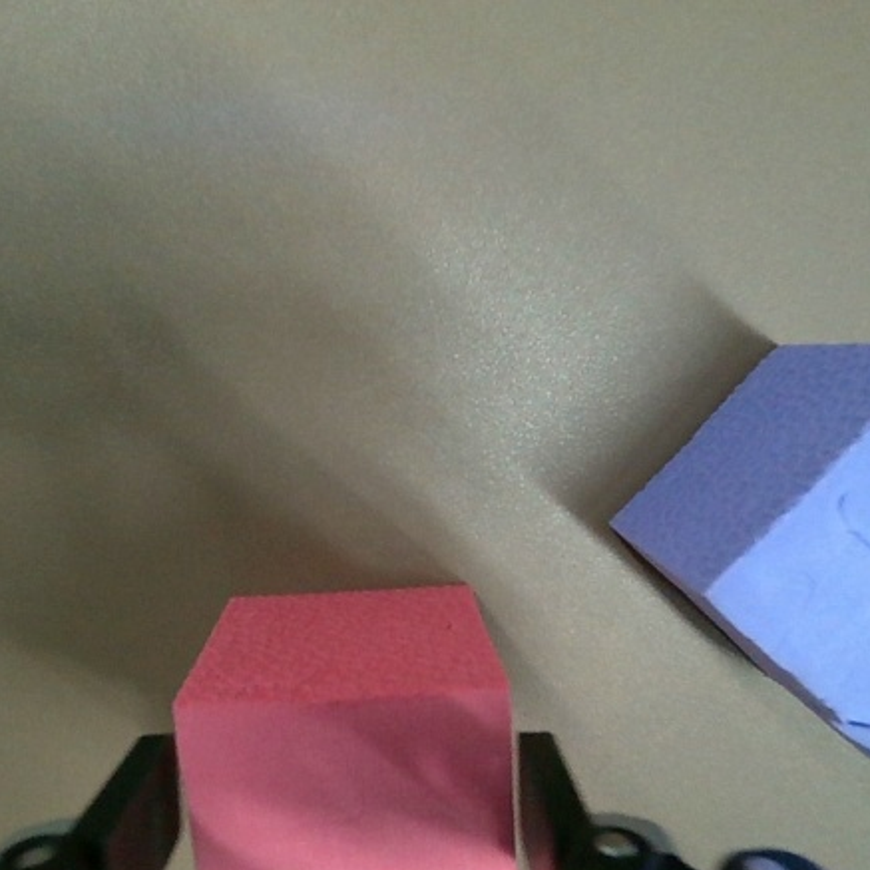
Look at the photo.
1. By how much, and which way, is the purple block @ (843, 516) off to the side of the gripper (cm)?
8.6 to the right
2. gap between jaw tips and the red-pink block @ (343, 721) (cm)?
3.4
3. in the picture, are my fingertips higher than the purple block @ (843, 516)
no
